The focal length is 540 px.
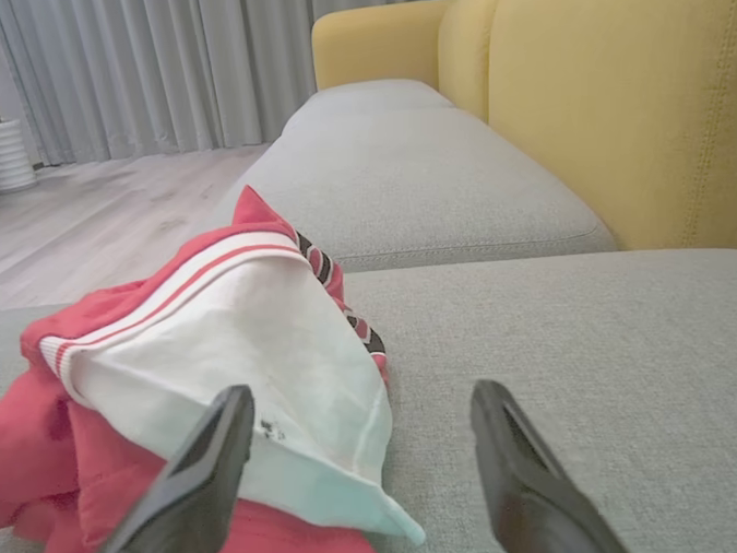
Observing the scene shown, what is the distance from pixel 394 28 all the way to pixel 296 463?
280.2 centimetres

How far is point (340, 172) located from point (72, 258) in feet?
4.595

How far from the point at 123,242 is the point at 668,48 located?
1.818 m

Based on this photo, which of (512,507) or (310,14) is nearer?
(512,507)

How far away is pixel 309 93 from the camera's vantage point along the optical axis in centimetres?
364.6

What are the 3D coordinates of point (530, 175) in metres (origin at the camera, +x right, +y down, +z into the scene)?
(0.232, -0.142, 0.808)

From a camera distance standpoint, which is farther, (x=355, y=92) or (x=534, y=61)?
(x=355, y=92)

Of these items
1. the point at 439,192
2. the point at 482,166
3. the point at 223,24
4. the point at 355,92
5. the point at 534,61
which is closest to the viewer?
the point at 439,192

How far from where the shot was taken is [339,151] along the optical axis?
3.372ft

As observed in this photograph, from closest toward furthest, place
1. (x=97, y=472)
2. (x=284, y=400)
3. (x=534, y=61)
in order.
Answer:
(x=97, y=472), (x=284, y=400), (x=534, y=61)

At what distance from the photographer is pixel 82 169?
11.590ft

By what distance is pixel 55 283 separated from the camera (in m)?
1.634

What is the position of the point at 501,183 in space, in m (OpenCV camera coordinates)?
(0.181, -0.124, 0.761)

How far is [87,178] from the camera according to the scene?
3.227 meters

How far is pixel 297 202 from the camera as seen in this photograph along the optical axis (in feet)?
2.438

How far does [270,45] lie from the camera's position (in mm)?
3560

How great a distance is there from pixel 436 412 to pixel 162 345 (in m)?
0.147

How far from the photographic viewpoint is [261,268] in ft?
0.684

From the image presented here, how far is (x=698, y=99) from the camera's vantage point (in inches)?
21.81

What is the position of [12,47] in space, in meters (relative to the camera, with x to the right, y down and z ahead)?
(-2.228, -1.427, 3.488)

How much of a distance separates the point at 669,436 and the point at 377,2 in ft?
12.045

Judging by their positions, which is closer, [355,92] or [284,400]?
[284,400]

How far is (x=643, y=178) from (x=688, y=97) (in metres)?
0.098
